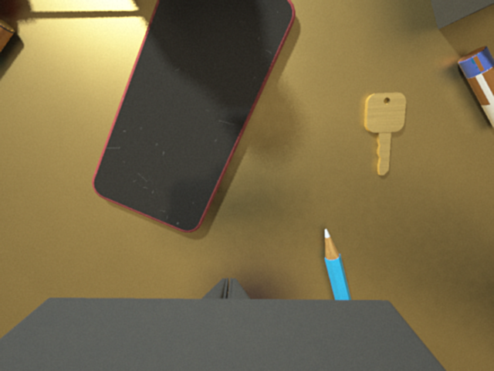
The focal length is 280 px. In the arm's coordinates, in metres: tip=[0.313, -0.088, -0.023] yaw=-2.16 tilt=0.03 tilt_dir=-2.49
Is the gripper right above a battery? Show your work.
Battery: at (481, 77)
Spot straight below the gripper: (231, 250)
Error right in the image ≈ 0.145 m
Error up in the image ≈ 0.111 m
Image right, in the arm's axes = (cos(yaw), sin(yaw)) = (cos(-2.16), sin(-2.16)) = (-0.556, -0.831)
Image up, in the arm's axes = (-sin(yaw), cos(yaw)) = (0.831, -0.556)
Move = error right * image right + error up * image up = 0.145 * (-0.556, -0.831) + 0.111 * (0.831, -0.556) = (0.012, -0.182) m
New position = tip + move = (0.313, -0.088) + (0.012, -0.182) = (0.325, -0.270) m
Distance to move = sqrt(0.012^2 + (-0.182)^2) = 0.182 m
Lined up (within 0.02 m)? 0.182 >= 0.02, so no
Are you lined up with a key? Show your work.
Key: at (384, 122)
Spot straight below the gripper: (231, 250)
Error right in the image ≈ 0.095 m
Error up in the image ≈ 0.086 m
Image right, in the arm's axes = (cos(yaw), sin(yaw)) = (cos(-2.16), sin(-2.16)) = (-0.556, -0.831)
Image up, in the arm's axes = (-sin(yaw), cos(yaw)) = (0.831, -0.556)
Move = error right * image right + error up * image up = 0.095 * (-0.556, -0.831) + 0.086 * (0.831, -0.556) = (0.019, -0.127) m
New position = tip + move = (0.313, -0.088) + (0.019, -0.127) = (0.332, -0.215) m
Distance to move = sqrt(0.019^2 + (-0.127)^2) = 0.128 m
Lined up (within 0.02 m)? 0.128 >= 0.02, so no
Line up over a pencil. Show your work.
Pencil: at (336, 270)
Spot straight below the gripper: (231, 250)
Error right in the image ≈ 0.070 m
Error up in the image ≈ -0.010 m
Image right, in the arm's axes = (cos(yaw), sin(yaw)) = (cos(-2.16), sin(-2.16)) = (-0.556, -0.831)
Image up, in the arm's axes = (-sin(yaw), cos(yaw)) = (0.831, -0.556)
Move = error right * image right + error up * image up = 0.070 * (-0.556, -0.831) + (-0.010) * (0.831, -0.556) = (-0.047, -0.053) m
New position = tip + move = (0.313, -0.088) + (-0.047, -0.053) = (0.266, -0.141) m
Distance to move = sqrt((-0.047)^2 + (-0.053)^2) = 0.071 m
Lined up already (within 0.02 m)? 0.071 >= 0.02, so no
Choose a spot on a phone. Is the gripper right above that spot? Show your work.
Phone: at (189, 105)
Spot straight below the gripper: (231, 250)
Error right in the image ≈ -0.024 m
Error up in the image ≈ 0.095 m
Image right, in the arm's axes = (cos(yaw), sin(yaw)) = (cos(-2.16), sin(-2.16)) = (-0.556, -0.831)
Image up, in the arm's axes = (-sin(yaw), cos(yaw)) = (0.831, -0.556)
Move = error right * image right + error up * image up = -0.024 * (-0.556, -0.831) + 0.095 * (0.831, -0.556) = (0.092, -0.033) m
New position = tip + move = (0.313, -0.088) + (0.092, -0.033) = (0.405, -0.121) m
Distance to move = sqrt(0.092^2 + (-0.033)^2) = 0.098 m
Lined up (within 0.02 m)? 0.098 >= 0.02, so no
